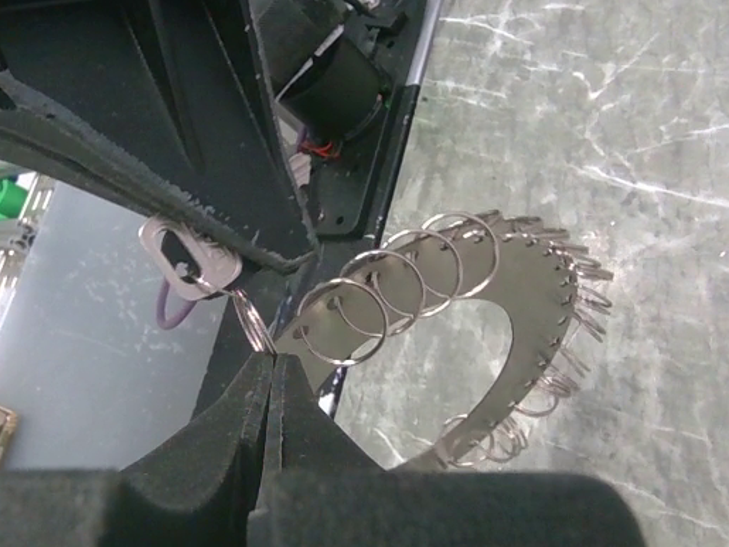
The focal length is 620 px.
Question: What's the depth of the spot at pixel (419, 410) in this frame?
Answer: 34.1 cm

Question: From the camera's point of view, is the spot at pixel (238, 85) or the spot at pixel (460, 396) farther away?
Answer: The spot at pixel (460, 396)

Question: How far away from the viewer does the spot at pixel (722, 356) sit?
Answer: 27.4 cm

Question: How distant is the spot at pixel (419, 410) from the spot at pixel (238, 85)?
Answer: 23.4 cm

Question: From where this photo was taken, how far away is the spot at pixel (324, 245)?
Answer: 42.5 cm

